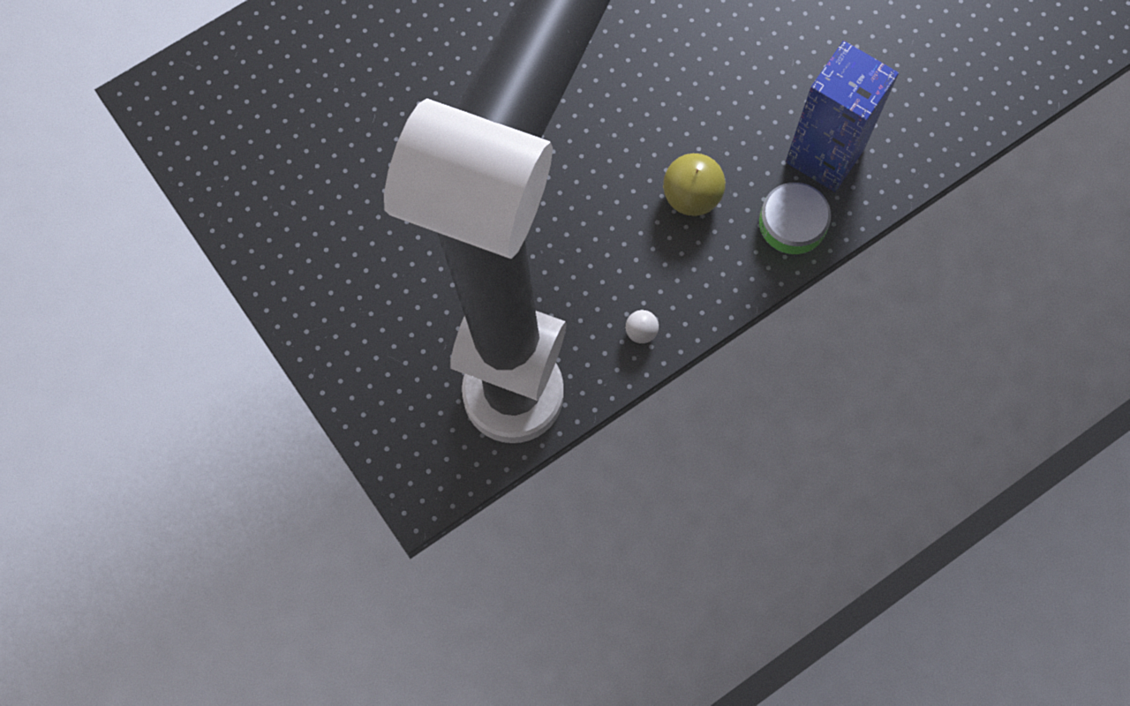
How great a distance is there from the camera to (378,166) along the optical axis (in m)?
1.914

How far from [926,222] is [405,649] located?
1266mm

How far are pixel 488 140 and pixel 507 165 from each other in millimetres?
25

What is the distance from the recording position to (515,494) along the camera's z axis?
273.9 centimetres

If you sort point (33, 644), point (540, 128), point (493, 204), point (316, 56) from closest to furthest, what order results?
point (493, 204) < point (540, 128) < point (316, 56) < point (33, 644)

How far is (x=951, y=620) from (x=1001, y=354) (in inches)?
20.15

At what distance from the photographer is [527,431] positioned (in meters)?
1.774

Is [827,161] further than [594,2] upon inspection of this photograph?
Yes

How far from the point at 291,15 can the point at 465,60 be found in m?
0.237

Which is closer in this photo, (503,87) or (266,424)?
(503,87)

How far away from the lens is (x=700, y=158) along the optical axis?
72.78 inches

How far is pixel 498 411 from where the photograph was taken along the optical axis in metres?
1.779

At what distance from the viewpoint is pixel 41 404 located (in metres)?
2.784

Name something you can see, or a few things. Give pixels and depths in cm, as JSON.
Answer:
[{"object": "ball", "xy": [642, 326], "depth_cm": 181.0}, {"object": "box", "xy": [839, 116], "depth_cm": 174.2}]

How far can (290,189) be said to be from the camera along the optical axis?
74.93 inches

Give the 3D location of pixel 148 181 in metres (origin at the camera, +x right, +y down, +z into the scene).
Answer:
(-0.803, -0.331, 2.922)

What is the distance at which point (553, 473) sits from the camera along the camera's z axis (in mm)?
2751

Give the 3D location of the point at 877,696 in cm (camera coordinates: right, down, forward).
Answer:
(54.2, 59.8, 263.4)
